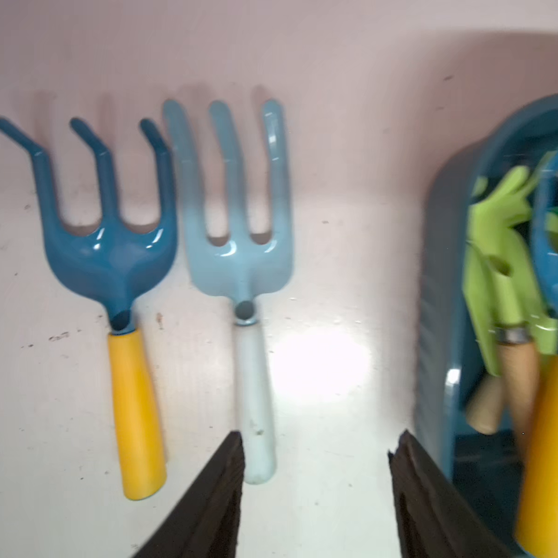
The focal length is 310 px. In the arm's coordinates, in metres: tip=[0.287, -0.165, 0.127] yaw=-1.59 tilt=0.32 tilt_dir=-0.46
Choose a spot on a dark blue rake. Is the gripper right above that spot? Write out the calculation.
Dark blue rake: pixel (112, 261)
Where the gripper would land: (293, 323)
Offset right in the picture ≈ -0.103 m
Offset up in the picture ≈ 0.042 m
Picture right, in the arm's axes = (cos(yaw), sin(yaw)) = (cos(-1.59), sin(-1.59)) = (-0.019, -1.000)
Picture up, in the arm's axes = (-sin(yaw), cos(yaw)) = (1.000, -0.019)
Move = offset right · picture right + offset up · picture up = -0.103 · (-0.019, -1.000) + 0.042 · (1.000, -0.019) = (0.044, 0.102) m
Goal = tip + move = (0.287, -0.165) + (0.044, 0.102) = (0.331, -0.063) m
Length of the move = √(0.044² + 0.102²) = 0.111 m
Lined up (within 0.02 m)? 0.111 ≥ 0.02, so no
